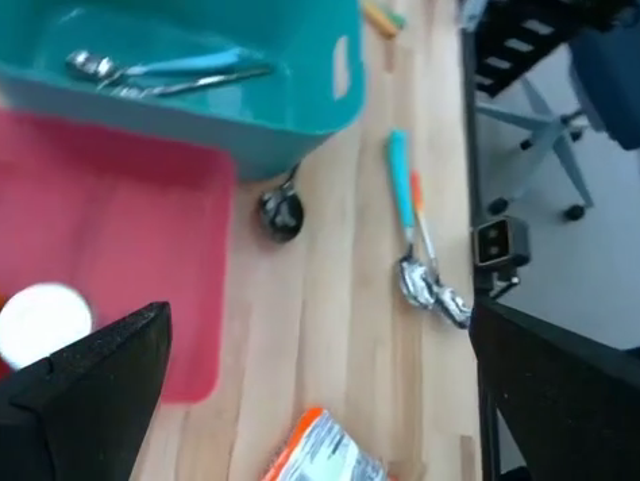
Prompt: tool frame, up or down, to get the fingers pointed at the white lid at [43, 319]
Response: Move the gripper down.

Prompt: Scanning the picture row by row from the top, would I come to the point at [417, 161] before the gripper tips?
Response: Yes.

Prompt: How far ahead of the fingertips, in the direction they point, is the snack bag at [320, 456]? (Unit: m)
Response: About 0.151 m.

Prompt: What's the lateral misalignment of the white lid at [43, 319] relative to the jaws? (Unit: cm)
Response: About 13.1 cm to the left.

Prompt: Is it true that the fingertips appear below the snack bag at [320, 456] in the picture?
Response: No.

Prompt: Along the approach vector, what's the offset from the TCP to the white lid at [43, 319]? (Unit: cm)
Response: About 9.6 cm, forward only.

